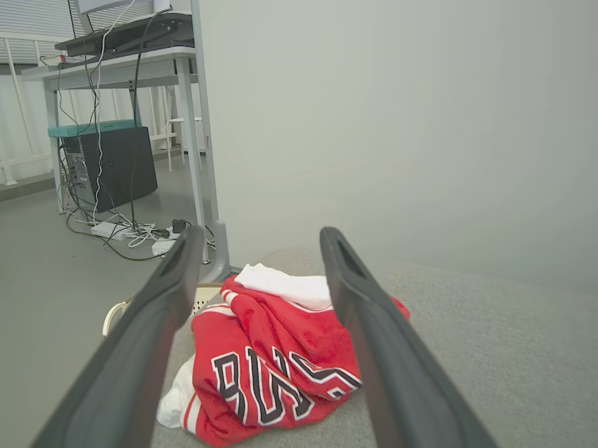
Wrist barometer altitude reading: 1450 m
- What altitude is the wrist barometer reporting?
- The wrist barometer is reporting an altitude of 1450 m.
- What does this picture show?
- A crumpled red garment with white lettering lies on a grey floor between two dark gripper fingers, with a desk and computer equipment in the background.
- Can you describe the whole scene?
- Two dark, blurry gripper fingers reach toward a crumpled red and white garment on a grey surface beside a plain pale panel. To the left, a desk stands on a grey floor with a black computer tower beneath it and a tangle of cables. White railings and window blinds are visible behind the desk.
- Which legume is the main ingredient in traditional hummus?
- Chickpeas
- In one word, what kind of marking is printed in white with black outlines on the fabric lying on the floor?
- Lettering
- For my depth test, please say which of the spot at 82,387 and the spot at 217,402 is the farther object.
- Between the spot at 82,387 and the spot at 217,402, the greater distance from the camera belongs to the spot at 217,402.
